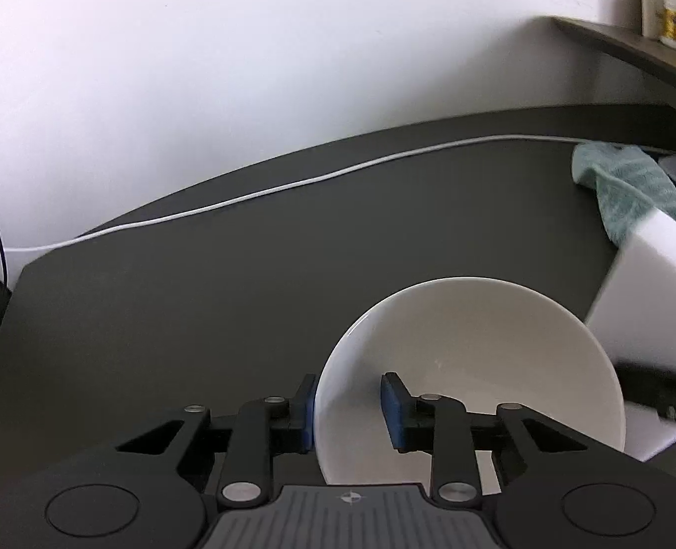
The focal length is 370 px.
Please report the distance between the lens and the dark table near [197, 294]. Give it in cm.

around 30.6 cm

